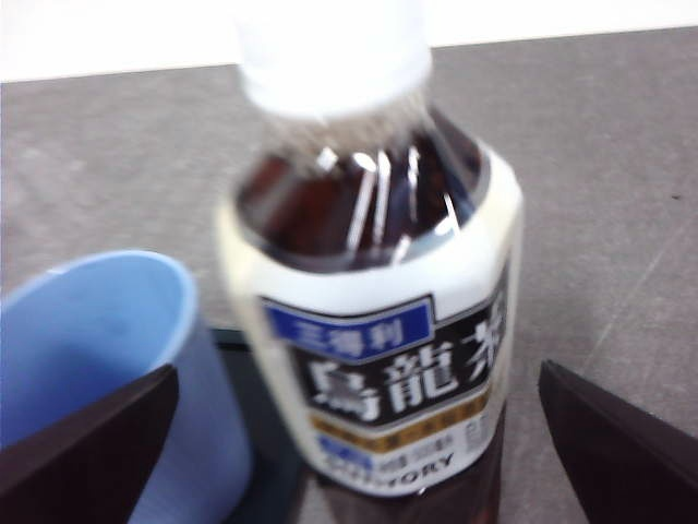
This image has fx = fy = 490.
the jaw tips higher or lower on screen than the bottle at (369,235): lower
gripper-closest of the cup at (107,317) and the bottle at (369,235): the bottle
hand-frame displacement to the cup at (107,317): 104 mm left, 24 mm down, 78 mm forward
